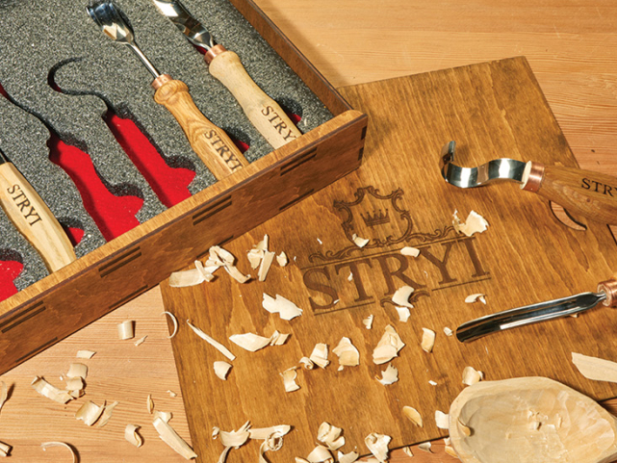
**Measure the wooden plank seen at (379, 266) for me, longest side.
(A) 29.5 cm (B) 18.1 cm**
A

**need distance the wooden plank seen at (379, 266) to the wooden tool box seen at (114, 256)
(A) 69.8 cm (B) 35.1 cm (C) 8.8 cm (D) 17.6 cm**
D

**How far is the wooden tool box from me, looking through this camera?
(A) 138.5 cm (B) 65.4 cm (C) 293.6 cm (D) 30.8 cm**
B

